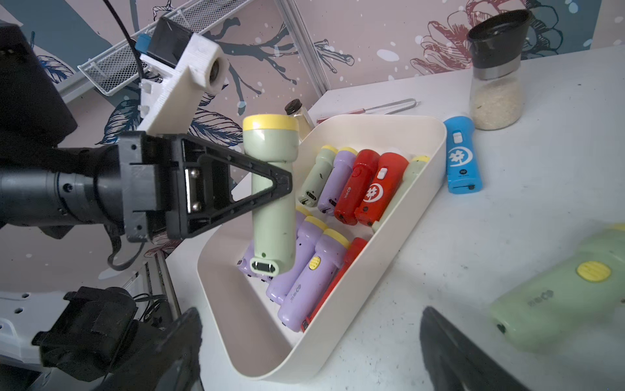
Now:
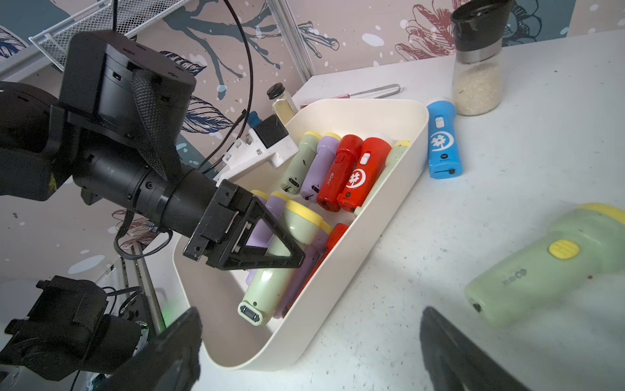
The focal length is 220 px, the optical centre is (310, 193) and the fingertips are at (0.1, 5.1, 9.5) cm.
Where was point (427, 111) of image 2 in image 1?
[444, 126]
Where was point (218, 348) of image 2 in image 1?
[241, 358]
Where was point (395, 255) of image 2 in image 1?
[414, 271]
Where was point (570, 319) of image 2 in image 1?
[603, 344]
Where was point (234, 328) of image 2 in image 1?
[256, 340]
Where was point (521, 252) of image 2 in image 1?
[547, 272]
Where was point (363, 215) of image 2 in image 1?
[382, 230]
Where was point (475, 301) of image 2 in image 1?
[499, 322]
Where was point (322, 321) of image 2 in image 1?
[341, 335]
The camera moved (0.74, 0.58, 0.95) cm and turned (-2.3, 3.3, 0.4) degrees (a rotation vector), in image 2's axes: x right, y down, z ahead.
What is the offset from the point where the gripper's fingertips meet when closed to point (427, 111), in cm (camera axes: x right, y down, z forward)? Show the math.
In image 1: (444, 126)
Lens distortion: small
Without the rotation = (444, 126) rotated by (2.3, -3.3, -0.4) degrees = (428, 118)
Parallax in y = 118 - 111 = 7 px, too small to triangulate
Estimated depth: about 27.0 cm
Right of the camera: about 14.3 cm
Down from the camera: about -9.4 cm
Offset = (right, down, depth) - fingertips = (14.3, -9.4, 27.0) - (0.1, 5.1, 9.5) = (14.2, -14.5, 17.5) cm
If I closed now, would that point be between the fingertips? no
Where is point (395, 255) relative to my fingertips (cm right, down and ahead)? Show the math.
In image 1: (414, 271)
Lens distortion: small
Without the rotation = (414, 271) rotated by (2.3, -3.3, -0.4) degrees = (398, 259)
Parallax in y = 259 - 255 = 4 px, too small to triangulate
Estimated depth: about 26.1 cm
Right of the camera: about 10.0 cm
Down from the camera: about 6.9 cm
Offset = (right, down, depth) - fingertips = (10.0, 6.9, 26.1) - (0.1, 5.1, 9.5) = (9.9, 1.8, 16.6) cm
If I closed now, would that point be between the fingertips? no
